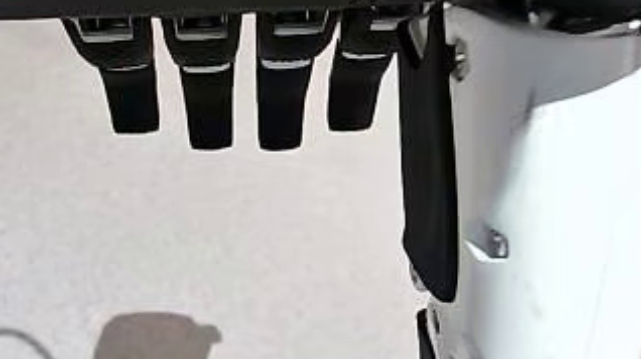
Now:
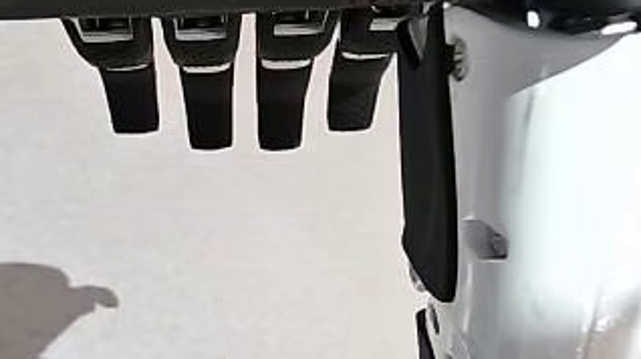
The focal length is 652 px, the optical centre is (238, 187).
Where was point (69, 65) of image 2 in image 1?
[55, 111]
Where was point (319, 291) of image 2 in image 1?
[371, 216]
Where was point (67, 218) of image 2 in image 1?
[109, 247]
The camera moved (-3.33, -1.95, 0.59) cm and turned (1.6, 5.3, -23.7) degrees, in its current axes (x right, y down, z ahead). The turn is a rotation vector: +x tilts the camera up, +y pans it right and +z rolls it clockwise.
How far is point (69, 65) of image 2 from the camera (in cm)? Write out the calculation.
Same point in image 1: (55, 111)
Lens distortion: small
Without the rotation = (55, 111) rotated by (-1.6, -5.3, 23.7) degrees = (35, 46)
Disparity in x = 35 − 69 = -34 px
Pixels from centre = 35 − 238 = -203 px
Depth = (focal length × move right − pixels from centre × move ahead) / disparity = (652 × (-3.33) − (-203) × 0.59) / (-34) = (-2171.16 − (-119.77)) / (-34) = -2051.39 / (-34) = 60.3 cm
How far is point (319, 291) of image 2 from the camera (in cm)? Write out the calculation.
Same point in image 1: (371, 216)
Lens distortion: small
Without the rotation = (371, 216) rotated by (-1.6, -5.3, 23.7) degrees = (285, 272)
Disparity in x = 285 − 319 = -34 px
Pixels from centre = 285 − 238 = 47 px
Depth = (focal length × move right − pixels from centre × move ahead) / disparity = (652 × (-3.33) − 47 × 0.59) / (-34) = (-2171.16 − 27.73) / (-34) = -2198.89 / (-34) = 64.7 cm
